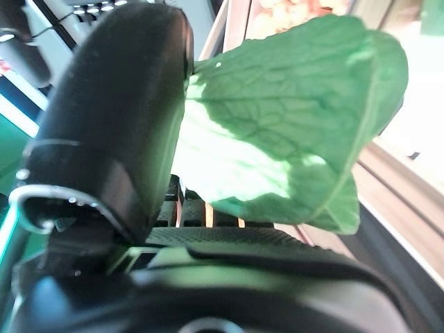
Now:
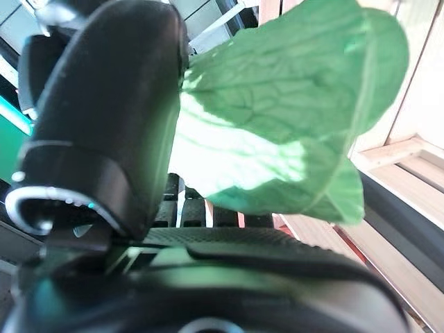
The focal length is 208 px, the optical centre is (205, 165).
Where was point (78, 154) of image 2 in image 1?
on the gripper
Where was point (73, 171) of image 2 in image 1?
on the gripper
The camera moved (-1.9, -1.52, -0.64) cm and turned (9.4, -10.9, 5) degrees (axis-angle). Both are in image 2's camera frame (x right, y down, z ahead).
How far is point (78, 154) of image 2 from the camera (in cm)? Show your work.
Match in image 1: it moves with the camera, so can't triangulate
Depth by eye ≈ 5.1 cm
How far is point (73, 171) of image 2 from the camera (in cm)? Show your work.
Match in image 1: it moves with the camera, so can't triangulate
Depth by eye ≈ 5.0 cm
